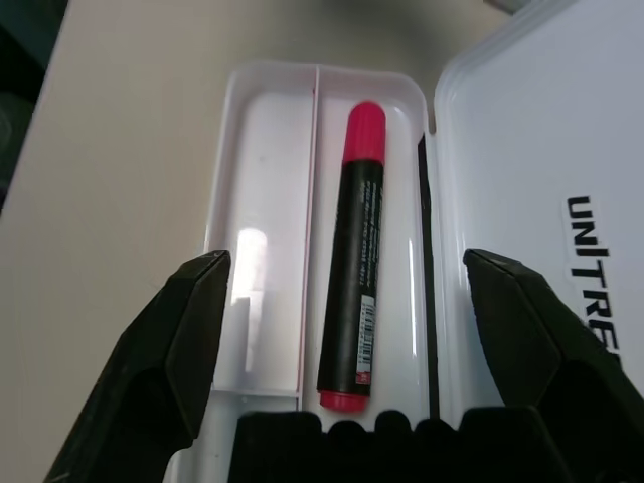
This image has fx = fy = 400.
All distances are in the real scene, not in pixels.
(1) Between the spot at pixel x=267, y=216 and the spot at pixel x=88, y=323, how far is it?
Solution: 79 mm
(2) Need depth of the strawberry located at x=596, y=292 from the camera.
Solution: I can't find the strawberry in this picture.
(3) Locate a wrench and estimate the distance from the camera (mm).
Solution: There isn't a wrench in this view.
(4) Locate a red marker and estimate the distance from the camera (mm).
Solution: x=354, y=253, 147 mm
